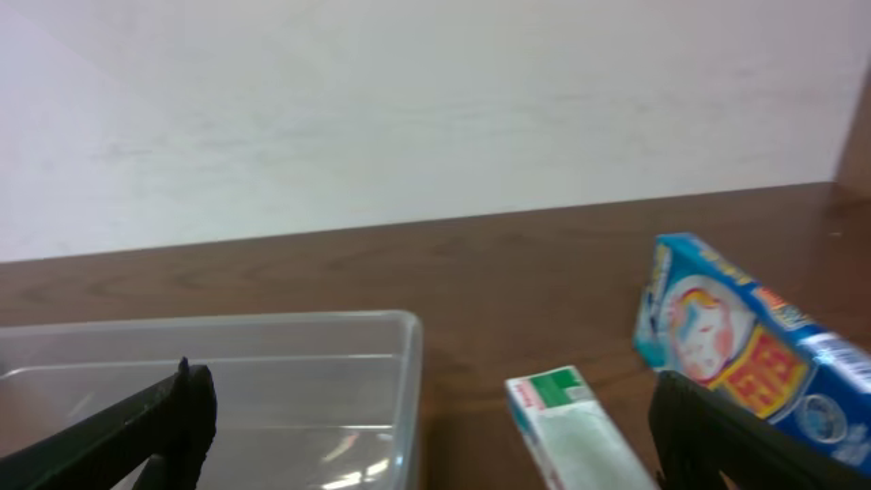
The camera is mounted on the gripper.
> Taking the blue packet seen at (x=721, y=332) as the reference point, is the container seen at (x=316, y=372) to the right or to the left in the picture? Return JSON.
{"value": "left"}
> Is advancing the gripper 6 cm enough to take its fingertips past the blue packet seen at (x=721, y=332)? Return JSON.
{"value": false}
